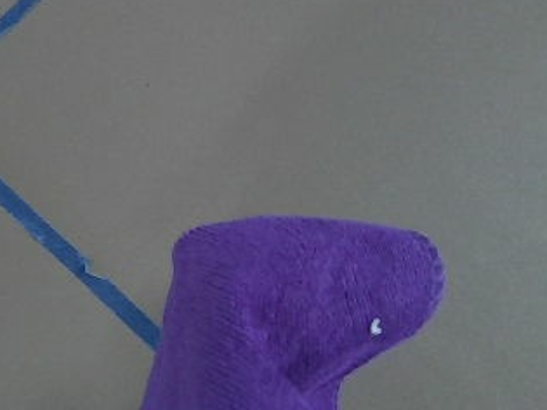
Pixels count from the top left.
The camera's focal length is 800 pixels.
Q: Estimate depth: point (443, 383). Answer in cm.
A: 38.3
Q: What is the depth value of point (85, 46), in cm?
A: 42.3
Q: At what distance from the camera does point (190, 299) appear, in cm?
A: 17.2
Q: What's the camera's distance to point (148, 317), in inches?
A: 15.0
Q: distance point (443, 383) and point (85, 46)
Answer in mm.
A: 247
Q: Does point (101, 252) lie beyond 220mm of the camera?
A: yep
